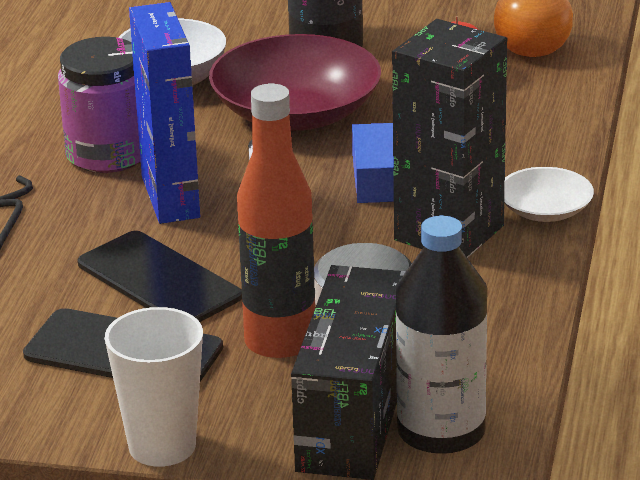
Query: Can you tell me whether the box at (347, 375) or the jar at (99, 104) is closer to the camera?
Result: the box
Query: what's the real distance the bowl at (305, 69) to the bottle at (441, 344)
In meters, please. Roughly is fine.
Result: about 0.6 m
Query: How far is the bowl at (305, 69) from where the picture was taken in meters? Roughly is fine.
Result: about 2.3 m
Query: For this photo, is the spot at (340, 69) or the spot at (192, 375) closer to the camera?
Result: the spot at (192, 375)
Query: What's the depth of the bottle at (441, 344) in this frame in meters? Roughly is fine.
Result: about 1.8 m
